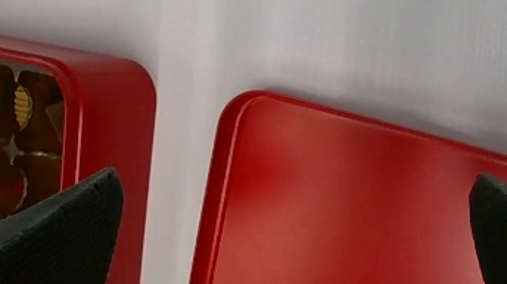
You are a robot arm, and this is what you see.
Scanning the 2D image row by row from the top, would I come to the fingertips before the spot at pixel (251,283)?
Yes.

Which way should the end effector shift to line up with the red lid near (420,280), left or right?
Right.

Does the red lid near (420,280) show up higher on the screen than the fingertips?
No.

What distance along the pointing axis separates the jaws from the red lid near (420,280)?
3 centimeters.

